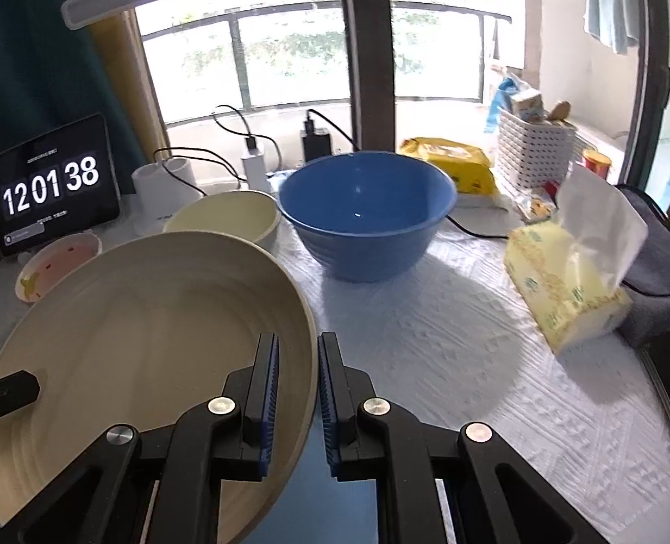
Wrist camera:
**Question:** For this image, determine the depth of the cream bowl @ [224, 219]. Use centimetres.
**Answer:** 35.3

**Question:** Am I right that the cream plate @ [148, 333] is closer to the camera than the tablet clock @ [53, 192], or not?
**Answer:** yes

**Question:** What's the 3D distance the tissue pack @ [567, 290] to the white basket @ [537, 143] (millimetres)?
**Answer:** 241

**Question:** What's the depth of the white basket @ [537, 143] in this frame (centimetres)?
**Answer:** 36.6

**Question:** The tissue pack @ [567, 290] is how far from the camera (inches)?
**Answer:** 9.1

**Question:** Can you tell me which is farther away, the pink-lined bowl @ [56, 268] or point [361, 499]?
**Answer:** pink-lined bowl @ [56, 268]

